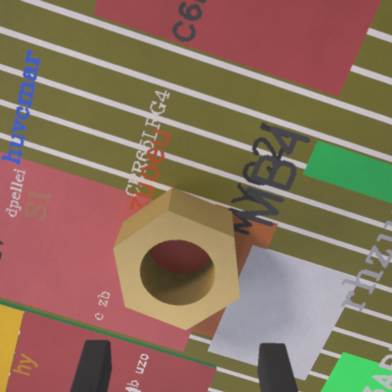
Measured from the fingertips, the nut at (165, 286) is 4.9 centimeters away.
